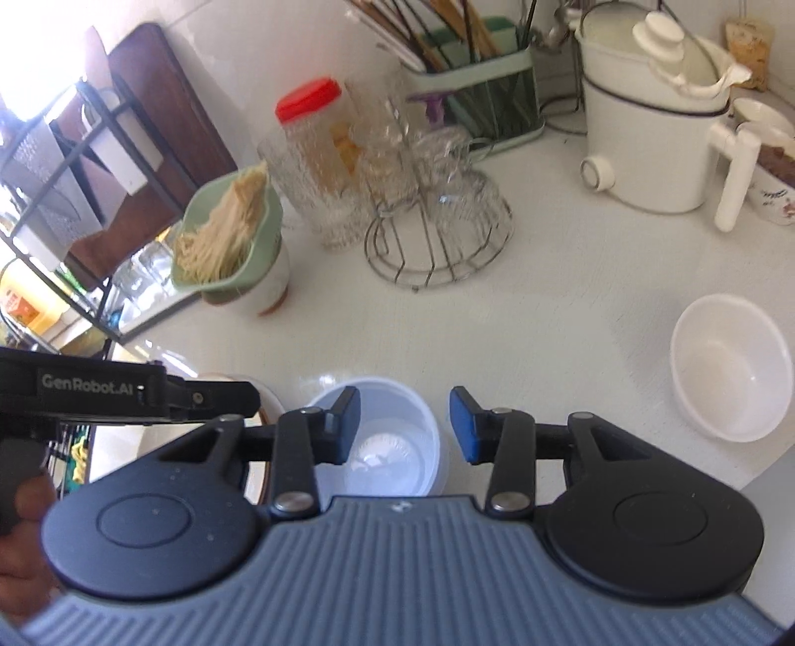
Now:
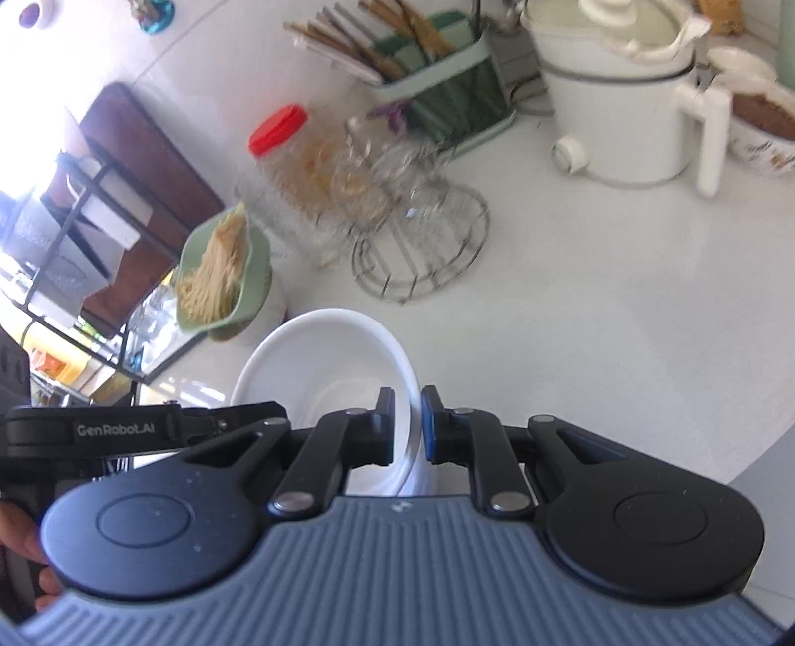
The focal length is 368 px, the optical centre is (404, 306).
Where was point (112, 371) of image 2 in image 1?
[88, 326]
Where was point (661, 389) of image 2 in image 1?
[669, 405]
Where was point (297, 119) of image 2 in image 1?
[330, 93]
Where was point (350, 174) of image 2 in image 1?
[379, 154]
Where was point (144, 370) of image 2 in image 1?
[121, 329]
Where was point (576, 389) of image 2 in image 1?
[588, 396]
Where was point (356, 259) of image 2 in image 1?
[370, 242]
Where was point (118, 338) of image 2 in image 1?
[99, 292]
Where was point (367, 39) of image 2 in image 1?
[419, 25]
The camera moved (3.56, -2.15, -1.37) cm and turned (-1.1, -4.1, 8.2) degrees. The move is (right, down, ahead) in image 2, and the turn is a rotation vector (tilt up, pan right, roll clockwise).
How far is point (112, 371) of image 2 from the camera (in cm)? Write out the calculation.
In image 1: (88, 326)
Lens distortion: too large to triangulate
Estimated depth: about 68.5 cm
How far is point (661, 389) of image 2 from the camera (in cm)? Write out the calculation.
In image 1: (669, 405)
Lens distortion: too large to triangulate
Estimated depth: about 22.2 cm
